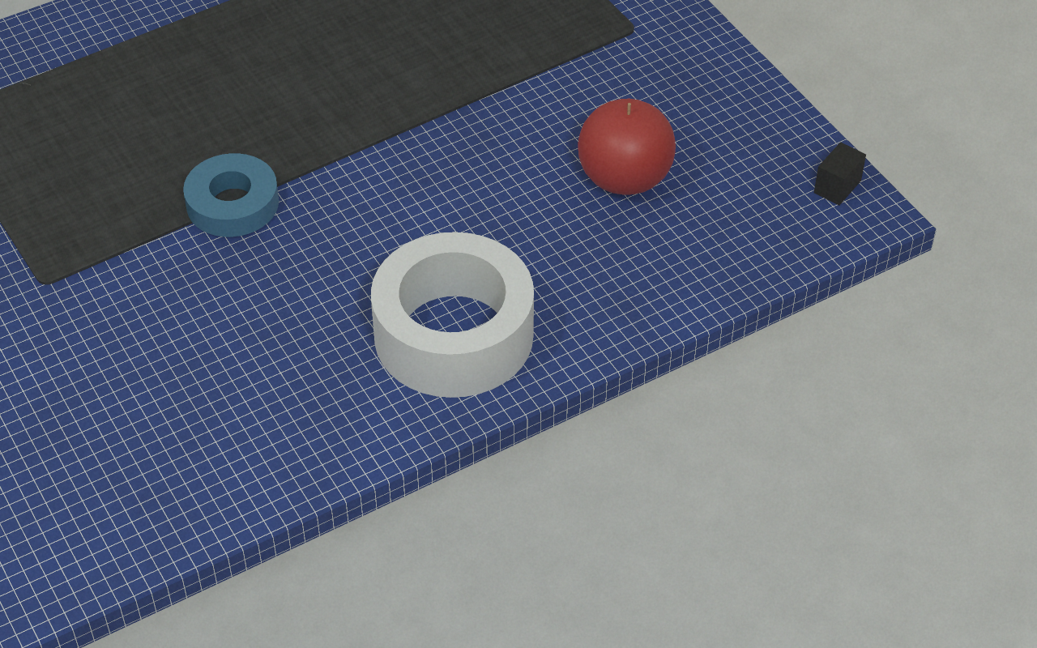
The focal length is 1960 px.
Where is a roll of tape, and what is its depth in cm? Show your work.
Location: (453, 352)
Edges: (452, 232), (452, 397)
Span in the image = 397 - 232 = 165 px
True span ≈ 12.5 cm
Distance from the camera = focal length · true span / span in the image = 1960 · 12.5 / 165 = 148.5 cm
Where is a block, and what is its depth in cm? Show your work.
Location: (839, 173)
Edges: (827, 198), (852, 147)
Span in the image = √((852 - 827)² + (198 - 147)²) = 57 px
True span ≈ 4.4 cm
Distance from the camera = focal length · true span / span in the image = 1960 · 4.4 / 57 = 151.3 cm
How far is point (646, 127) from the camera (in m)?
1.476
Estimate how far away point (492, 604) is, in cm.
215.9
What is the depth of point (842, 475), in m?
2.274
